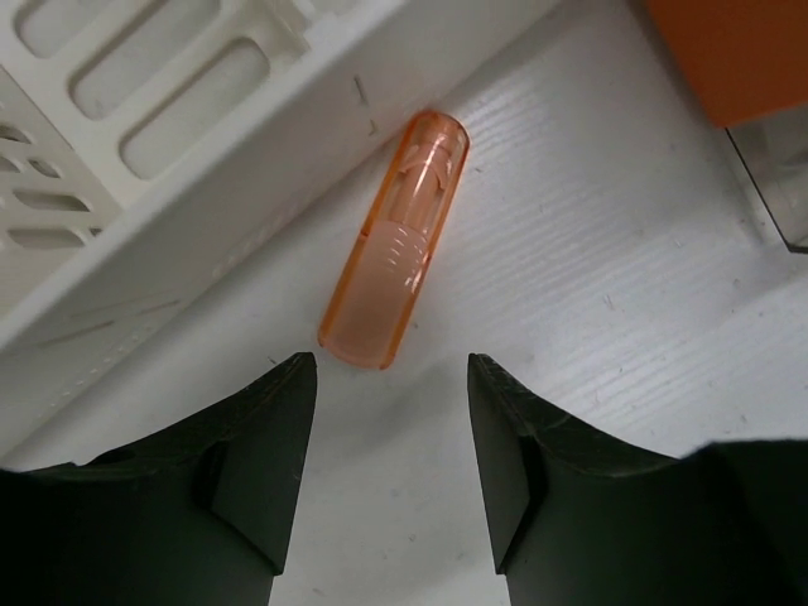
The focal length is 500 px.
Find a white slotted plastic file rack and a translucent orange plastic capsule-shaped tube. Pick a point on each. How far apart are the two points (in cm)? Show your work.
White slotted plastic file rack: at (172, 129), depth ≈ 16.0 cm
Translucent orange plastic capsule-shaped tube: at (362, 327), depth ≈ 15.7 cm
Difference in the image plane ≈ 9.0 cm
Depth difference = 16.0 - 15.7 = 0.3 cm
Total distance = sqrt(difference in the image plane^2 + depth difference^2) = sqrt(9.0^2 + 0.3^2) = 9.0 cm
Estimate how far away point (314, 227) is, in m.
0.166
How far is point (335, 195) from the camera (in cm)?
16.4
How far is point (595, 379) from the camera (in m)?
0.175
